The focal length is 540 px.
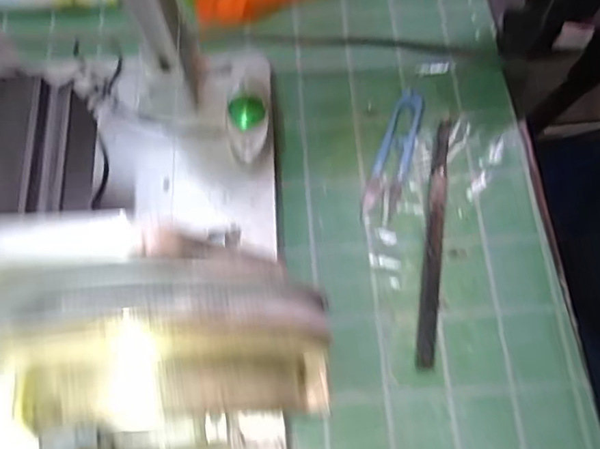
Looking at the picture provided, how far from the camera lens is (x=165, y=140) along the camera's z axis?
0.361 m

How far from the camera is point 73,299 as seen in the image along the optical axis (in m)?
0.147

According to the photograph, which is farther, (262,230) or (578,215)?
(578,215)

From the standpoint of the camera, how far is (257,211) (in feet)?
1.184

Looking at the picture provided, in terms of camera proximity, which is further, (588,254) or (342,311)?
(588,254)

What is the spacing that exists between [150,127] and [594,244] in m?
0.354

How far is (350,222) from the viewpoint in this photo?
373 mm

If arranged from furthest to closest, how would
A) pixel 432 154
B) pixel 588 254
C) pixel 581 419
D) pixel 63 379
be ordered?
pixel 588 254 > pixel 432 154 > pixel 581 419 > pixel 63 379

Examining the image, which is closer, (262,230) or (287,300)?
(287,300)

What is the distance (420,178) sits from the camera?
377 mm

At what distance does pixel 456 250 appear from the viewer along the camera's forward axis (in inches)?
14.30

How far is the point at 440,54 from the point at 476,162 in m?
0.087

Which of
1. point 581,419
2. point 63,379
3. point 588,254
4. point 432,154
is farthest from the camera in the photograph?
point 588,254

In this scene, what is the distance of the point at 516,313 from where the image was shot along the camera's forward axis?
0.349 meters

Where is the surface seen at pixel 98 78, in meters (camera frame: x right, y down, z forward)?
(-0.140, -0.102, 0.378)

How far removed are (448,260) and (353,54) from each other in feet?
0.542

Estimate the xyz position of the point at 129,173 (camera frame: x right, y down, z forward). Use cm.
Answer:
(-11.2, -3.3, 35.6)

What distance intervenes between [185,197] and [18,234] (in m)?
0.206

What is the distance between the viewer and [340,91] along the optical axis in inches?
15.92

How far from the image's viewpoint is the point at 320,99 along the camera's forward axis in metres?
0.403

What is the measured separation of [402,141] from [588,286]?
19.7 cm

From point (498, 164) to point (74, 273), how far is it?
0.313 meters

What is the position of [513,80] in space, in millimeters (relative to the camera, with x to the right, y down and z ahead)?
(162, -109, 414)
